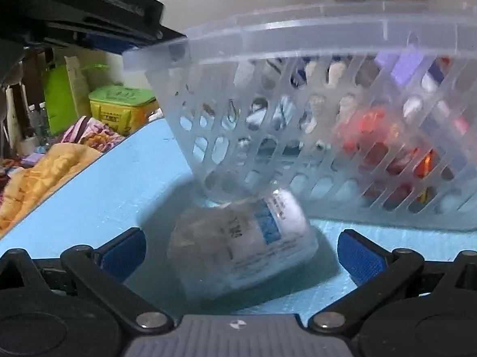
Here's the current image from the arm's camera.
The physical length of the plastic-wrapped white roll comes to roughly 66 mm.
A gripper closing on the plastic-wrapped white roll needs an opening of about 42 mm.
Relative to the camera, the basket @ <393, 112> sits at a depth of 129 mm.
The camera sees the plastic-wrapped white roll at a depth of 133 mm.
